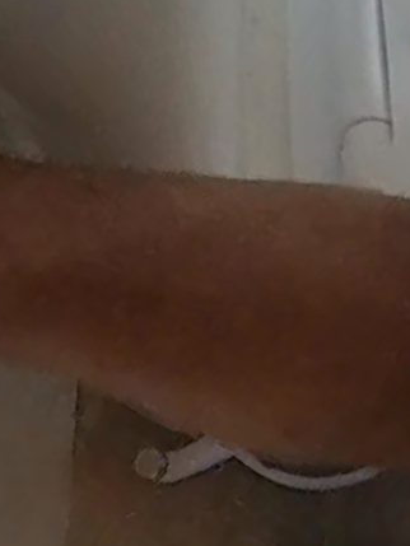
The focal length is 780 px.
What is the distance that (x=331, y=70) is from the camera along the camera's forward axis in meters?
0.440

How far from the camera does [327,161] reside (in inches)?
16.50

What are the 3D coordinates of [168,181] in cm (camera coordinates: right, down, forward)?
(-1.2, -2.9, 25.9)

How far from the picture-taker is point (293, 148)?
1.407ft

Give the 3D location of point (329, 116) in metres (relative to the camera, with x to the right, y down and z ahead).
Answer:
(0.067, -0.083, 0.429)

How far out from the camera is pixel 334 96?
43.3 cm

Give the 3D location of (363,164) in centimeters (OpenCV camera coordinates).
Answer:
(8.2, -5.5, 41.3)

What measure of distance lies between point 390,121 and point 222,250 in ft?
0.603

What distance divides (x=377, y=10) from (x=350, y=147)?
0.084 m

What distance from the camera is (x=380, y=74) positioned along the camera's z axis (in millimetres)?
426

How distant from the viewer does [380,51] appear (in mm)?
432

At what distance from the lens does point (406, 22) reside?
1.408 ft

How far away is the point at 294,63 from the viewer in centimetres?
45.3

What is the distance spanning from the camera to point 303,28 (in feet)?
1.510
